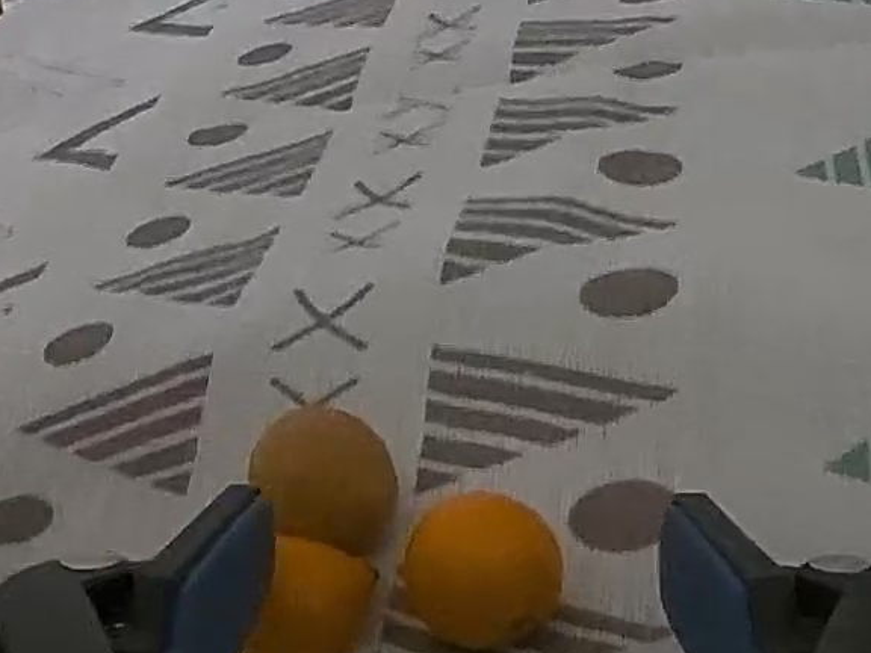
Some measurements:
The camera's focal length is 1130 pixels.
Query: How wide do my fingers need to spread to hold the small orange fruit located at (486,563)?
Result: About 2.5 cm.
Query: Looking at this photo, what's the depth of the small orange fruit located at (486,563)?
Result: About 16.6 cm.
